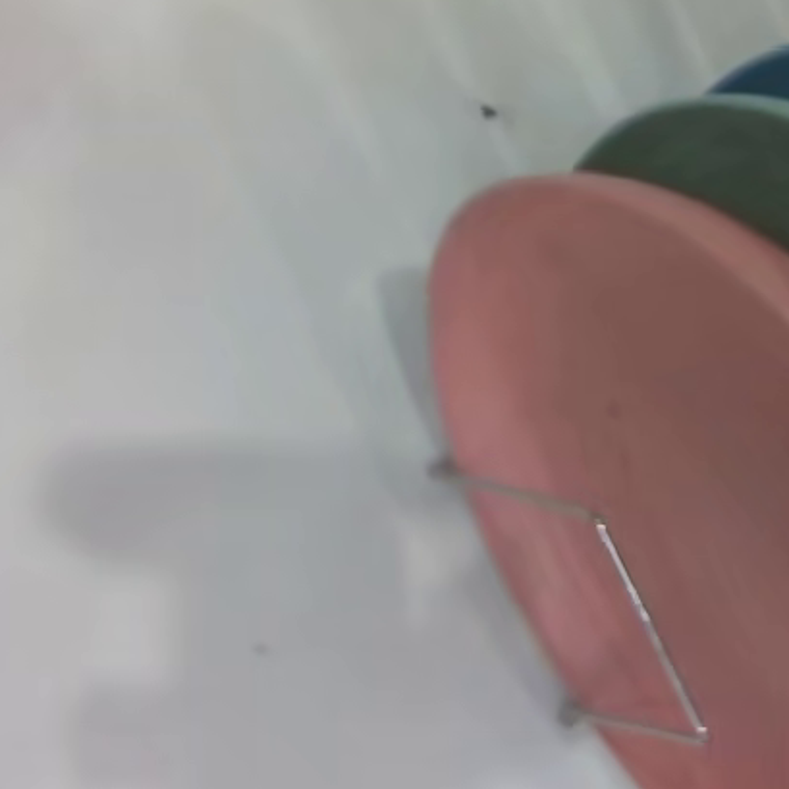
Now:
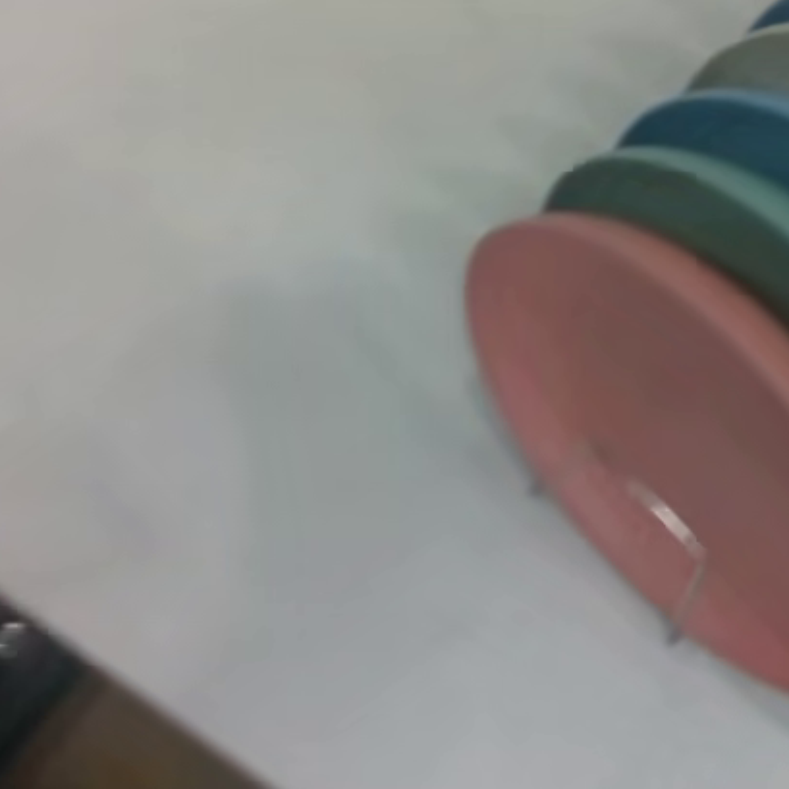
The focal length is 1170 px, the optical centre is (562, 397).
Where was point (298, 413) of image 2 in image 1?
[109, 265]
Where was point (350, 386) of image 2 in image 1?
[200, 244]
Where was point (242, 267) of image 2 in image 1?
[71, 0]
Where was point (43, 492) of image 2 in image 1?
out of view
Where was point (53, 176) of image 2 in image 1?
out of view
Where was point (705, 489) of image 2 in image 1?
[721, 634]
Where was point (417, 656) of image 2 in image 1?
[206, 670]
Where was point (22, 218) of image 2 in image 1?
out of view
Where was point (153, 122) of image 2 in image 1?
out of view
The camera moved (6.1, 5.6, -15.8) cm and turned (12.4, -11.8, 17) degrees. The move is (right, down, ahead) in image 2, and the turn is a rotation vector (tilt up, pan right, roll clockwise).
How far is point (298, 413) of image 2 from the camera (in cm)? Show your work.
Same point in image 1: (109, 265)
Lens distortion: small
Without the rotation = (109, 265) rotated by (-12.4, 11.8, -17) degrees = (383, 614)
Disparity in y = 614 - 413 = 201 px
Pixels from centre = 614 - 397 = 217 px
Depth = (focal length * move down - pixels from centre * move ahead) / disparity = (1170 * 5.6 - 217 * (-15.8)) / 201 = (6552 - (-3428.6)) / 201 = 9980.6 / 201 = 49.7 cm
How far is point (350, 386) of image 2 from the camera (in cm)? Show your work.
Same point in image 1: (200, 244)
Lens distortion: small
Without the rotation = (200, 244) rotated by (-12.4, 11.8, -17) degrees = (458, 570)
Disparity in y = 570 - 386 = 184 px
Pixels from centre = 570 - 397 = 173 px
Depth = (focal length * move down - pixels from centre * move ahead) / disparity = (1170 * 5.6 - 173 * (-15.8)) / 184 = (6552 - (-2733.4)) / 184 = 9285.4 / 184 = 50.5 cm
